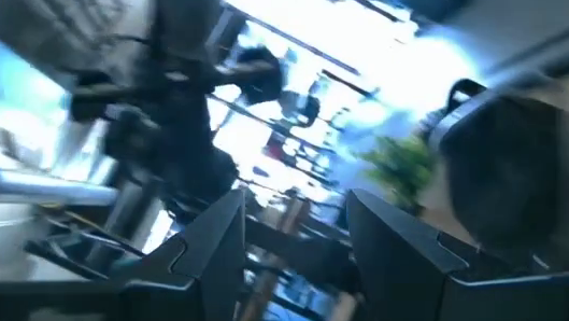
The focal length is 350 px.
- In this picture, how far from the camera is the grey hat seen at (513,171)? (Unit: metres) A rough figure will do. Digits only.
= 0.36
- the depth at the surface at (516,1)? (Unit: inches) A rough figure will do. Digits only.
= 90
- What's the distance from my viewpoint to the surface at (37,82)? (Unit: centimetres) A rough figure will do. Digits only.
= 246
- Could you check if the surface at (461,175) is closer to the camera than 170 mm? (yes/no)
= no
